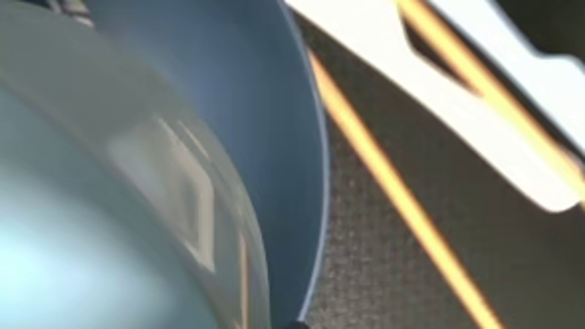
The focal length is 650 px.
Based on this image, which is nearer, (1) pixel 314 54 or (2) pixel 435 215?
(1) pixel 314 54

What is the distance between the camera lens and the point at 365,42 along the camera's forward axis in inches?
8.38

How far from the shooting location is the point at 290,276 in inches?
7.16

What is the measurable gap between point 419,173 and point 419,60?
0.134 feet

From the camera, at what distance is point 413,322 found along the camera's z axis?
0.247 meters

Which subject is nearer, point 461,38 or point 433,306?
point 461,38

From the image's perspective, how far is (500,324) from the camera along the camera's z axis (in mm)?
259

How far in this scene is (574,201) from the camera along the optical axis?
0.255 meters

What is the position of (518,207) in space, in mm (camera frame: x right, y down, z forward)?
(85, 16, 249)

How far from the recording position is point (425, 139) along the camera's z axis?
0.231 m

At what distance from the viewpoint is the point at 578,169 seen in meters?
0.252

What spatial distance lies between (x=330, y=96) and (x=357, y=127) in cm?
1.5

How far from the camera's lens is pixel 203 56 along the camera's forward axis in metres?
0.168

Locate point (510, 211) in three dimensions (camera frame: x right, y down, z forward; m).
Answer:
(0.082, 0.017, 0.249)

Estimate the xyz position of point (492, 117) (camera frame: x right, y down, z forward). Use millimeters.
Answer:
(72, -17, 234)

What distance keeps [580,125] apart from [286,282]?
13.7 centimetres

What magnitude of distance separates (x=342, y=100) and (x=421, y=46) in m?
0.033

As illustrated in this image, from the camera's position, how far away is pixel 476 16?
8.84 inches

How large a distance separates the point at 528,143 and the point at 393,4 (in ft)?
0.249

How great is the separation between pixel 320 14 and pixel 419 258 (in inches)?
3.84
